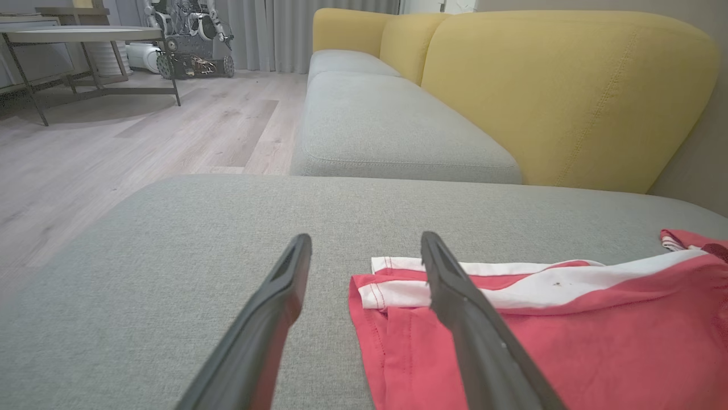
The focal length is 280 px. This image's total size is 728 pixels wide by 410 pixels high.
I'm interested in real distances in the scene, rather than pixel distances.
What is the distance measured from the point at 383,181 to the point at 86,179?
4.131 feet

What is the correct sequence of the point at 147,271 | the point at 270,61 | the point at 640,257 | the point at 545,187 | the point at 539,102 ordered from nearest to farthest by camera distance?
the point at 147,271, the point at 640,257, the point at 545,187, the point at 539,102, the point at 270,61

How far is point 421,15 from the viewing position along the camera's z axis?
5.475ft

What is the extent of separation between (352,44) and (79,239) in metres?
2.735

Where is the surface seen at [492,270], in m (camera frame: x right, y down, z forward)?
(0.128, 0.053, 0.274)

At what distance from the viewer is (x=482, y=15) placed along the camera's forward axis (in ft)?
3.432

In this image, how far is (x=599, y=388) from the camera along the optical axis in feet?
0.572

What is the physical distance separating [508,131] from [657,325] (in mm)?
695

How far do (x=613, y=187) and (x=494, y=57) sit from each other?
52.0 centimetres

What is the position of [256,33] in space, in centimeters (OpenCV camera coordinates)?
(-120.7, -206.5, 305.8)

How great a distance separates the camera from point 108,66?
2.231 metres

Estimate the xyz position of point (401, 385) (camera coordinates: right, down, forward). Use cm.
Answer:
(2.4, 10.7, 17.6)

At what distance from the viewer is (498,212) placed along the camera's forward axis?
379mm

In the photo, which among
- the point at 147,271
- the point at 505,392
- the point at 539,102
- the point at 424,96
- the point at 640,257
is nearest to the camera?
the point at 505,392

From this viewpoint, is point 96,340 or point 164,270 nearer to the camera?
point 96,340

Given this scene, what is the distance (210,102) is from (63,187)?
1.261 meters

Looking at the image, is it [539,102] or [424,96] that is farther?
[424,96]

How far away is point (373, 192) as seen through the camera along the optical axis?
415 millimetres

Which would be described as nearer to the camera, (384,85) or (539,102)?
(539,102)

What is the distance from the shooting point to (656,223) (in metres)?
0.404

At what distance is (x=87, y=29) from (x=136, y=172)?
1168 mm

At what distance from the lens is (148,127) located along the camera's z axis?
1.508 m

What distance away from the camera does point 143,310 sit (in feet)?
0.731
